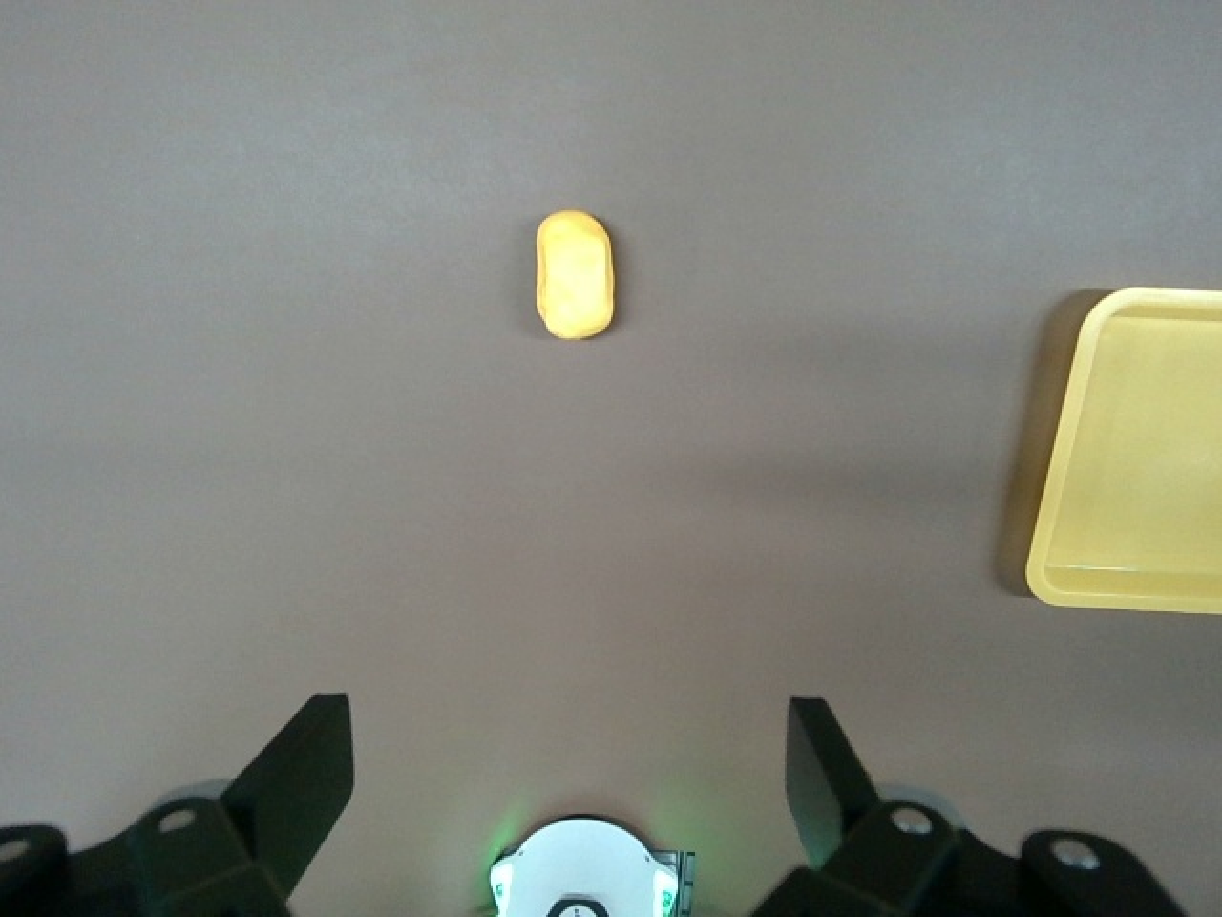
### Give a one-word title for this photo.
Gripper

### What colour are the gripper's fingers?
Black

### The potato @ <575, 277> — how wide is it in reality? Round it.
That'd be about 6 centimeters.

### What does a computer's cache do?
It keeps frequently used data close at hand so it can be accessed faster.

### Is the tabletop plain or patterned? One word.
Plain

